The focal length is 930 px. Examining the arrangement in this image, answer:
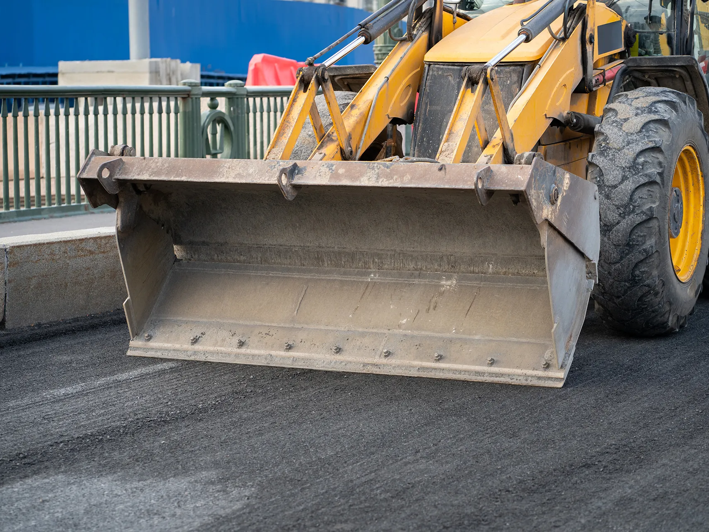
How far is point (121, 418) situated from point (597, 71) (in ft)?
11.5

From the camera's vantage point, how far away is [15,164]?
7.12 metres

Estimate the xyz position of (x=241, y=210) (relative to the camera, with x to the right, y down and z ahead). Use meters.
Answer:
(-0.63, -0.31, 5.20)

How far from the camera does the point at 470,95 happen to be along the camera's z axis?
4630 mm

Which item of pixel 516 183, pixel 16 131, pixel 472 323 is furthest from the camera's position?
pixel 16 131

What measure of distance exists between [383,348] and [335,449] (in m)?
1.05

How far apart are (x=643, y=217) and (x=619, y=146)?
405mm

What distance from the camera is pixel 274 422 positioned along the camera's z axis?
13.2 ft

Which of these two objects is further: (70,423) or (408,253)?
(408,253)

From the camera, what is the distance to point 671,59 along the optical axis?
18.6 feet

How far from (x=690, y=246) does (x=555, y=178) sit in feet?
6.08

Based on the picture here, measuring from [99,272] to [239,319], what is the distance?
1.56m

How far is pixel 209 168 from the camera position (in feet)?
14.6

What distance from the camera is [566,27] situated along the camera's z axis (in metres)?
5.21

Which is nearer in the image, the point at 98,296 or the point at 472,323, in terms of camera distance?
the point at 472,323

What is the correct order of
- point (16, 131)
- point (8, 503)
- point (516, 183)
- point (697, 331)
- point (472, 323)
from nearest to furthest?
point (8, 503)
point (516, 183)
point (472, 323)
point (697, 331)
point (16, 131)

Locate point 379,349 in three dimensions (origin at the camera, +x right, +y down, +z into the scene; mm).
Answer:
(128, 421, 4679)

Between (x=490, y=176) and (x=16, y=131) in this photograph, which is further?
(x=16, y=131)

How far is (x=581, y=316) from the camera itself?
4503mm

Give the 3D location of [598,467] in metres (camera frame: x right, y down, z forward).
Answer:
(0.92, 0.76, 3.50)

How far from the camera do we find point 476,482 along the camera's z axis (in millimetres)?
3366

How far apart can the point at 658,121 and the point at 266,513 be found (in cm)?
310

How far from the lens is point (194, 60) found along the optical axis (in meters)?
23.2
